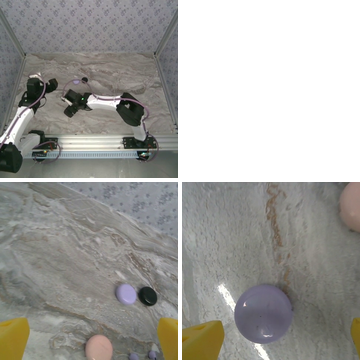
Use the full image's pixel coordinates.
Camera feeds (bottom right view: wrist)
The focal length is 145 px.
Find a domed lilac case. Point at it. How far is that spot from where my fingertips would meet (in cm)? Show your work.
Where the fingertips would meet: at (287, 325), depth ≈ 9.3 cm
Domed lilac case: at (263, 313), depth ≈ 11.8 cm
Ahead = object depth − fingertip depth = 11.8 − 9.3 = 2.5 cm
Right of the fingertips ≈ -1.9 cm
Down from the fingertips ≈ -0.1 cm
Distance = √(ahead² + right² + down²) = √(2.5² + (-1.9)² + (-0.1)²) = 3.1 cm
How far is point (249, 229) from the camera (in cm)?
14.1
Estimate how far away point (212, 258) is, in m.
0.14
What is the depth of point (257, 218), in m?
0.14
